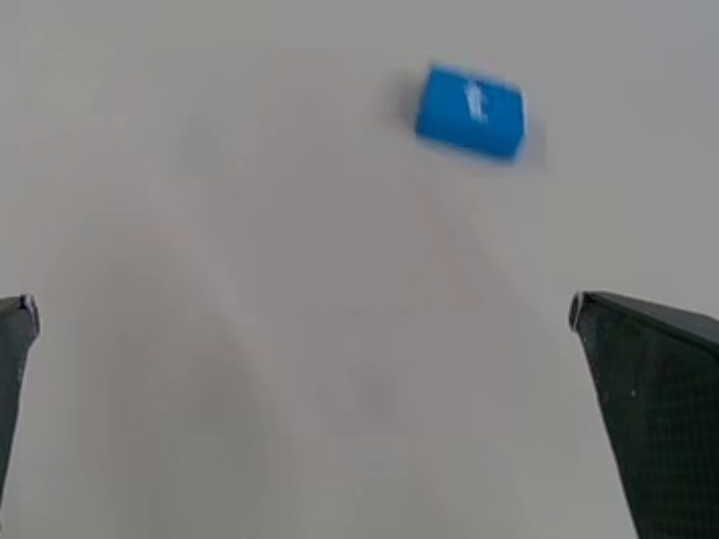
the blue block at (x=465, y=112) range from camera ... 23 cm.
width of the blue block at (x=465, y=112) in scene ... 3 cm.
